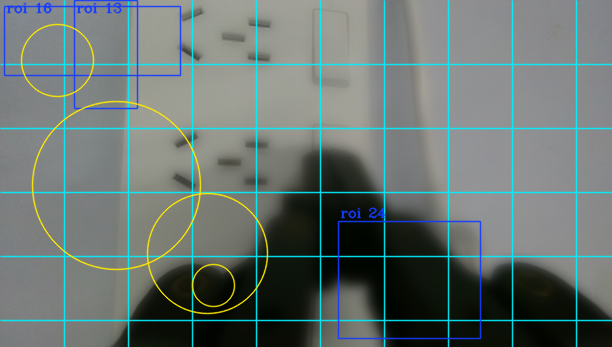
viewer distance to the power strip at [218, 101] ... 10.7 cm
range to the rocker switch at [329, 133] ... 11.3 cm
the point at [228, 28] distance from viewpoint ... 11.0 cm
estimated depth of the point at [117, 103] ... 12.2 cm
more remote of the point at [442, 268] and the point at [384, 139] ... the point at [384, 139]
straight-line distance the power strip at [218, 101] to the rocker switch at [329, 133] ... 4.0 cm
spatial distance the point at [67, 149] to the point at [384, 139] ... 12.9 cm
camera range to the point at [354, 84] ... 11.7 cm
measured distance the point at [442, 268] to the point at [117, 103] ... 12.6 cm
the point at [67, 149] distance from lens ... 11.7 cm
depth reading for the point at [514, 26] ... 16.6 cm
